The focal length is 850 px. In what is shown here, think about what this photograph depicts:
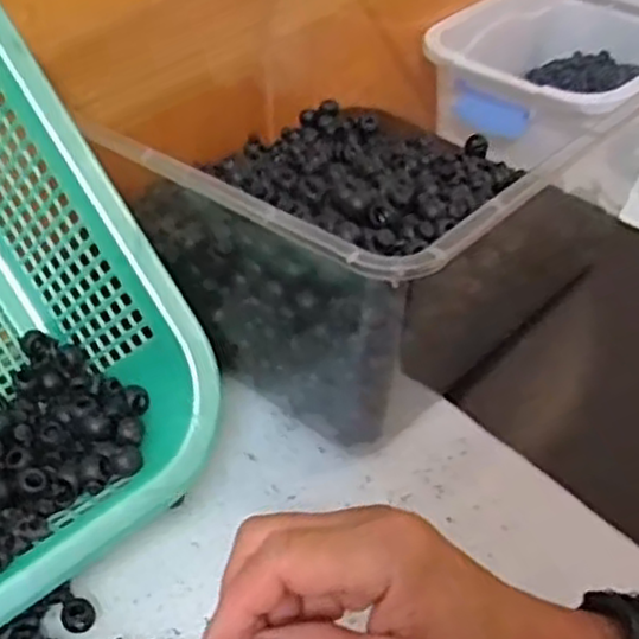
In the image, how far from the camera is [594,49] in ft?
3.236

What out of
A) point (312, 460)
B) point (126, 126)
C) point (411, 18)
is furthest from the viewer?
point (411, 18)

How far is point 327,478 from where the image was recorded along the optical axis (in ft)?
1.454

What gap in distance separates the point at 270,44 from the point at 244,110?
5.3cm

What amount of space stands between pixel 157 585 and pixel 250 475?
79mm

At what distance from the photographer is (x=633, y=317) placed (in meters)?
0.564

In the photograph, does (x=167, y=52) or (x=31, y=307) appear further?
(x=167, y=52)

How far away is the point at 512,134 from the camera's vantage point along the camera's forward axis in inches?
30.55

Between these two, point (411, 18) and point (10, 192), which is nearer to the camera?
point (10, 192)

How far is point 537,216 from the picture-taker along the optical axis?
1.633 feet

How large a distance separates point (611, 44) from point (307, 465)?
0.704 m

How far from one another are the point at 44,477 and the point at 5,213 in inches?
5.75

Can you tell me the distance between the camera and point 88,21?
1.832 feet

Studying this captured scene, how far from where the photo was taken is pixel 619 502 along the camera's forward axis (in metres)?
0.467

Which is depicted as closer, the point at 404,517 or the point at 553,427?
the point at 404,517

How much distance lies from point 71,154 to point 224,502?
0.188 meters

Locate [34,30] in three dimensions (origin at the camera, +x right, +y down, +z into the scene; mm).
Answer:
(-177, -179, 527)

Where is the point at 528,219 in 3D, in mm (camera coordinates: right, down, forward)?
(110, -52, 478)

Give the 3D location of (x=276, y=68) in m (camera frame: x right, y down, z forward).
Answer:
(-0.037, -0.201, 0.704)

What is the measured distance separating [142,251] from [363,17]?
17.50 inches

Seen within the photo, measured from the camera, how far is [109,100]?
59.3 centimetres

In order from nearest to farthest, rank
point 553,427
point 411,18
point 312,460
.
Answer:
point 312,460, point 553,427, point 411,18

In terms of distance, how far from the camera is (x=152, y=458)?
1.289 ft
